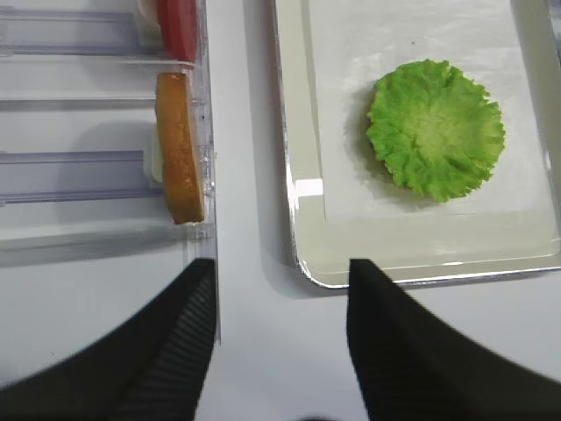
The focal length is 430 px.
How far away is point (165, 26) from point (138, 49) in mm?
68

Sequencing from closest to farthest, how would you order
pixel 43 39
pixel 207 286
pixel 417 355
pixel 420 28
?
1. pixel 417 355
2. pixel 207 286
3. pixel 43 39
4. pixel 420 28

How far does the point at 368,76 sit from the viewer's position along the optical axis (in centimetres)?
36.7

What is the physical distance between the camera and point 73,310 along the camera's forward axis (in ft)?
0.98

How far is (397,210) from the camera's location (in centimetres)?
34.8

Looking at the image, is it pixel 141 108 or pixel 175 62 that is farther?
pixel 141 108

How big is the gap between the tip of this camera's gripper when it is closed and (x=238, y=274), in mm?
205

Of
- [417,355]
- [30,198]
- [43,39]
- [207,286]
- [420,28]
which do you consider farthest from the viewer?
[420,28]

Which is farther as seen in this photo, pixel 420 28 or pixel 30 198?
pixel 420 28

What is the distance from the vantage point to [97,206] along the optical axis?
31.3 cm

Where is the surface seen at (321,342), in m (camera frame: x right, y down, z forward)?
(0.030, 0.113, 0.322)

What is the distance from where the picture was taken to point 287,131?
13.11 inches

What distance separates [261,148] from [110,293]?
15.4 cm

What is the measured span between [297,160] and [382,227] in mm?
87

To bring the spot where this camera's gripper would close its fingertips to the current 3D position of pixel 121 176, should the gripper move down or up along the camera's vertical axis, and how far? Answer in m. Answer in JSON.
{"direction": "up", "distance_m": 0.038}

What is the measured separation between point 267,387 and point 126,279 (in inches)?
5.01

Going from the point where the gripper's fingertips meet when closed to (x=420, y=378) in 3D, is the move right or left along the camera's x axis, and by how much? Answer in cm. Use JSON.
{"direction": "right", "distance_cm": 2.0}

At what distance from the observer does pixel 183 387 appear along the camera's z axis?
86 mm

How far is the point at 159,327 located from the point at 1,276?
0.27m

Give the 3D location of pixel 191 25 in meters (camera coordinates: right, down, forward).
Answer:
(-0.064, -0.117, 0.308)

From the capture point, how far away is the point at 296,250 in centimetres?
30.7

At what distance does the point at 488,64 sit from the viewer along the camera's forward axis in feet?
1.27

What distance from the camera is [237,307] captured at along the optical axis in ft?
1.04

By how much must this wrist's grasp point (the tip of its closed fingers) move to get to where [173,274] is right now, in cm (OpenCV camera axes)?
(-8.0, 3.3, 19.2)

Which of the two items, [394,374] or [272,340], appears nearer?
[394,374]

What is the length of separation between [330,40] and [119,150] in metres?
0.20

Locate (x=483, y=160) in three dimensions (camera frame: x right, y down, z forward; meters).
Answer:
(0.161, -0.024, 0.345)
